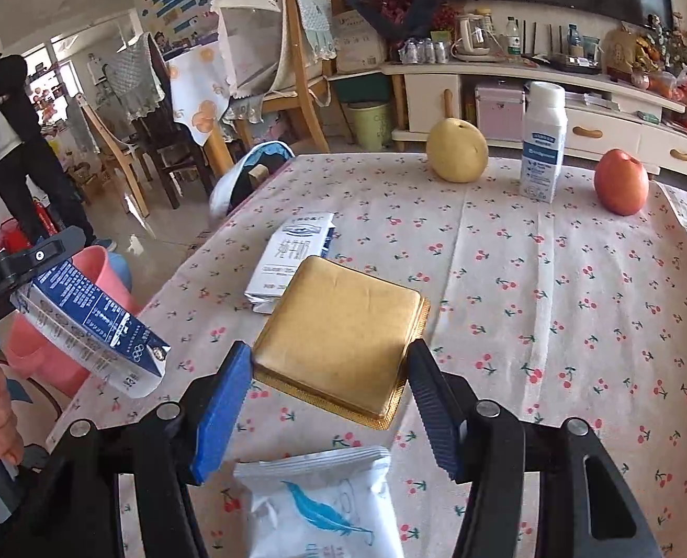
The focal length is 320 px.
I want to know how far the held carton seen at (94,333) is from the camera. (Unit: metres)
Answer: 0.165 metres
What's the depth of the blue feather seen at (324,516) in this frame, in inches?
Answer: 5.4 inches
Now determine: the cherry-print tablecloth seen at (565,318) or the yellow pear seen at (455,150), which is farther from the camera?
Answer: the yellow pear
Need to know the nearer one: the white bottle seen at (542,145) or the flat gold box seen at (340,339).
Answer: the flat gold box
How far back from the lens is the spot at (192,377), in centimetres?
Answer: 24.4 centimetres
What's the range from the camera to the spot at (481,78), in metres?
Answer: 1.099 metres
